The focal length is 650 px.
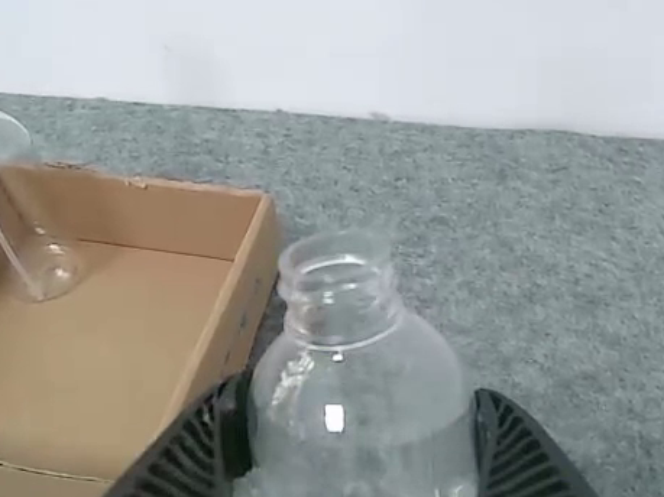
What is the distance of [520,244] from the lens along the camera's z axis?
360mm

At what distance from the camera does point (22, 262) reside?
1.142ft

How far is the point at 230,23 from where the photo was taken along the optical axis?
0.47 meters

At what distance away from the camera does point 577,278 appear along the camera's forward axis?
1.121 feet

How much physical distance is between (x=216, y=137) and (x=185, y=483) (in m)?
0.38

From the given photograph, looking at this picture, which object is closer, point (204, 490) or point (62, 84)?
point (204, 490)

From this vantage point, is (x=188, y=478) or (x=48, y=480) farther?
(x=48, y=480)

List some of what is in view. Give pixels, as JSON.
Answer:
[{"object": "uncapped bottle", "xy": [355, 455]}]

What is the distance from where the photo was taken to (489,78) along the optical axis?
0.45 m

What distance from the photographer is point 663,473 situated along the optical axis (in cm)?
26.3

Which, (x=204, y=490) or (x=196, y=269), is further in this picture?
(x=196, y=269)

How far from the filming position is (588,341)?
312mm

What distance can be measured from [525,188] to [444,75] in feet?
0.37

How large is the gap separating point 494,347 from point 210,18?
0.31 metres

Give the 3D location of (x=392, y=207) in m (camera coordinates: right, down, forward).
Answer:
(0.036, -0.025, 0.386)

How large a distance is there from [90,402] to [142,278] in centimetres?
7.2

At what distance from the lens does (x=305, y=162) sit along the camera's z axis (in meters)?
0.42

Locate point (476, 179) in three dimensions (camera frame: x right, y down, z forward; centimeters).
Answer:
(9.0, -4.3, 40.1)
